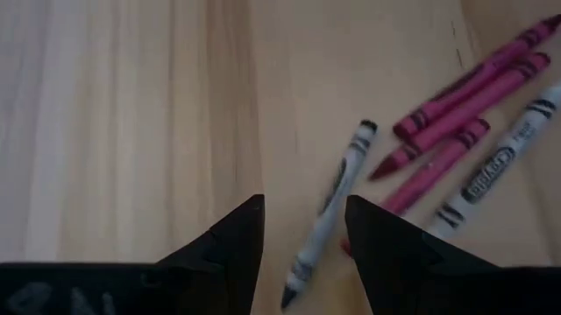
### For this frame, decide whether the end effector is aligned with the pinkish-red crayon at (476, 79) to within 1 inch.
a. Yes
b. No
b

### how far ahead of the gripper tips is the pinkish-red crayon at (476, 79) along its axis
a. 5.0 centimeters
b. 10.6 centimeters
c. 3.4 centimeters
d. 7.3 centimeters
c

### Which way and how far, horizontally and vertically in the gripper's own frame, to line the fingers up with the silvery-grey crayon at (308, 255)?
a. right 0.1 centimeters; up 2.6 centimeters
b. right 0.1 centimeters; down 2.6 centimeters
b

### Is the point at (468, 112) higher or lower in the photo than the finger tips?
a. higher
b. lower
a

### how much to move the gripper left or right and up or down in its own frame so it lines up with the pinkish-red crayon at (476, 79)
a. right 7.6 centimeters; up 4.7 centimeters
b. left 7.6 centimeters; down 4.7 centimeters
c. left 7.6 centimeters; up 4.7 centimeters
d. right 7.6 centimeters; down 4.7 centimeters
a

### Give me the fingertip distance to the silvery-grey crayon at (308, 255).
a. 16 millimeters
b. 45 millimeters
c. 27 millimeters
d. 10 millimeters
c

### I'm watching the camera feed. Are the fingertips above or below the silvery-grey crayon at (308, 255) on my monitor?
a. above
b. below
a

